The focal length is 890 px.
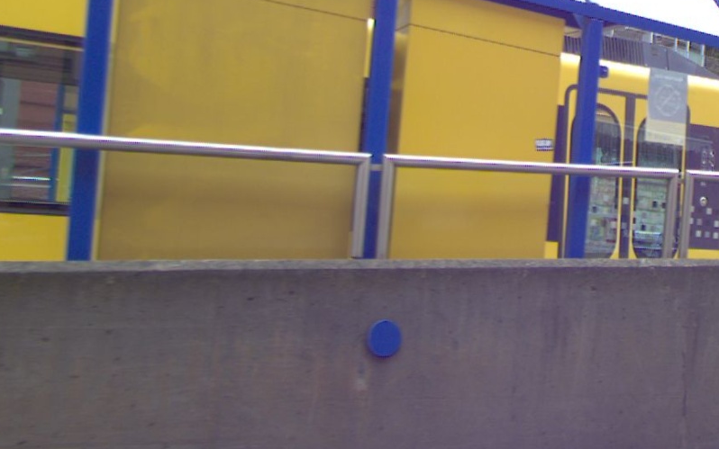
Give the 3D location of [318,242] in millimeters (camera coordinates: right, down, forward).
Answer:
(-184, 85, 4405)

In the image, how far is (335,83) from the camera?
173 inches

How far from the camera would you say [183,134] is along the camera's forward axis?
13.7ft

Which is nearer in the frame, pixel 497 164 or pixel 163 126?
pixel 163 126

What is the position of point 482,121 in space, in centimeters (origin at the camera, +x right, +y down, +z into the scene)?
(65, -52, 468)

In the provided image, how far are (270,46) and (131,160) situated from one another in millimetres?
786

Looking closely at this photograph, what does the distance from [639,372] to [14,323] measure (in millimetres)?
2932

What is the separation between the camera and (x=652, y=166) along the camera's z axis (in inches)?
190

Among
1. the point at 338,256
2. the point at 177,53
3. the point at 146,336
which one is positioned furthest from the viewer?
the point at 338,256

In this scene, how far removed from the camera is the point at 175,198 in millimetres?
4223

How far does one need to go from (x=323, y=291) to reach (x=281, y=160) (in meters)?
0.68

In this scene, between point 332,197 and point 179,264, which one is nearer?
point 179,264

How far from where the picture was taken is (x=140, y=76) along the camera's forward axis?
13.6 feet

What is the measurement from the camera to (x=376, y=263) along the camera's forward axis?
13.5 ft

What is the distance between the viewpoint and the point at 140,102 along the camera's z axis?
13.6 feet

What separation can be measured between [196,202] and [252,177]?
0.27 m

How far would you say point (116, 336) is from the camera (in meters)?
3.78

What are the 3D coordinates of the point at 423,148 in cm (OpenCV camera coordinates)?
(33, -38, 459)

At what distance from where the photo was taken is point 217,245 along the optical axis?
14.0 feet

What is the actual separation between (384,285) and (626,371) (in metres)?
1.42

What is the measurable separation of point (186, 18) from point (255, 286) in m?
1.19

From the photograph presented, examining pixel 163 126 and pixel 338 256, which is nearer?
pixel 163 126

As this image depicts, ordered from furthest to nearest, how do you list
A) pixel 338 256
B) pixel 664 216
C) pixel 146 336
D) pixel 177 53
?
pixel 664 216 → pixel 338 256 → pixel 177 53 → pixel 146 336
